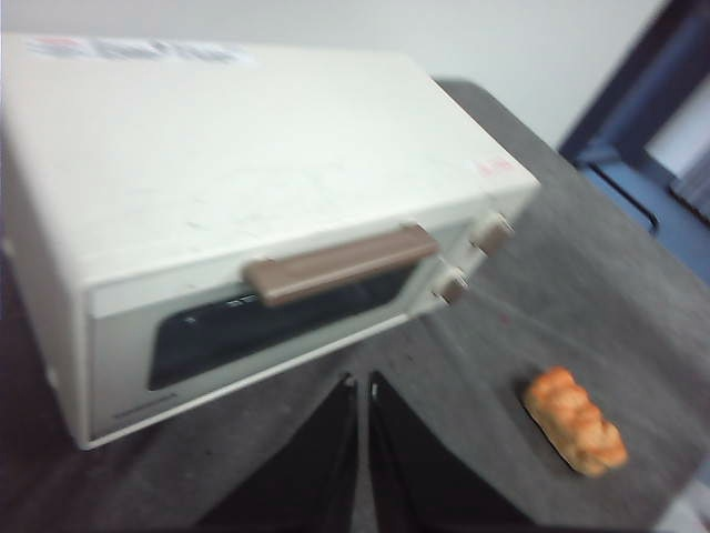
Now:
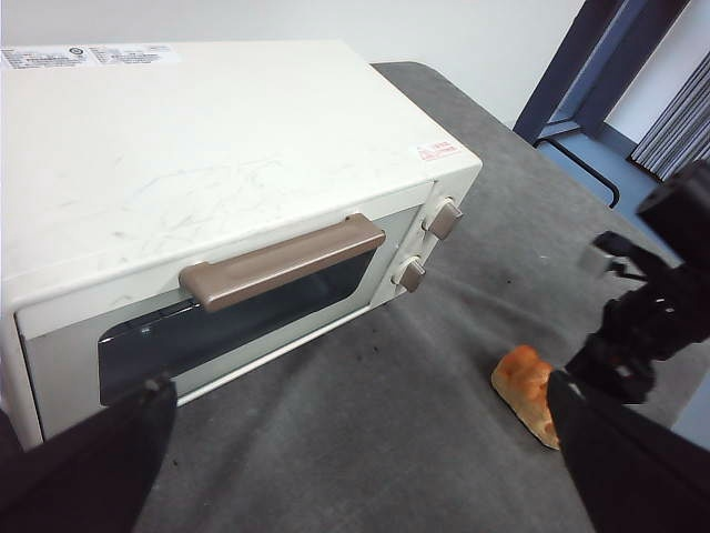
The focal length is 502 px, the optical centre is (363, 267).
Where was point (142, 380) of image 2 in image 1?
[188, 368]
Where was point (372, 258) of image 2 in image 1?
[415, 268]
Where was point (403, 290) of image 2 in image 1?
[441, 302]
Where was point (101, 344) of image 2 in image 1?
[160, 329]
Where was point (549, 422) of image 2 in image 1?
[580, 447]
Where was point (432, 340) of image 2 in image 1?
[465, 355]
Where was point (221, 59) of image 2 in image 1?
[288, 60]
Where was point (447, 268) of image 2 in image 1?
[485, 284]
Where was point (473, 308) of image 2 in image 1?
[508, 326]
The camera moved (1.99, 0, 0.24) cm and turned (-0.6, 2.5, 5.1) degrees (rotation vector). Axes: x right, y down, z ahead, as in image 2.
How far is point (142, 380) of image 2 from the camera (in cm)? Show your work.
Match in image 1: (188, 368)
Lens distortion: small
Corrected for the turn = (188, 368) rotated by (0.6, -2.5, -5.1) degrees = (173, 380)
Shift in x = 173 - 142 = 31 px
Pixels from centre = 173 - 363 = -190 px
Depth = (focal length * move right - pixels from centre * move ahead) / shift = (502 * 1.99 - (-190) * 0.24) / 31 = (998.98 - (-45.6)) / 31 = 1044.58 / 31 = 33.7 cm
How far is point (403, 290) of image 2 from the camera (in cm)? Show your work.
Match in image 1: (441, 302)
Lens distortion: small
Corrected for the turn = (441, 302) rotated by (0.6, -2.5, -5.1) degrees = (421, 290)
Shift in x = 421 - 403 = 18 px
Pixels from centre = 421 - 363 = 58 px
Depth = (focal length * move right - pixels from centre * move ahead) / shift = (502 * 1.99 - 58 * 0.24) / 18 = (998.98 - 13.92) / 18 = 985.06 / 18 = 54.7 cm
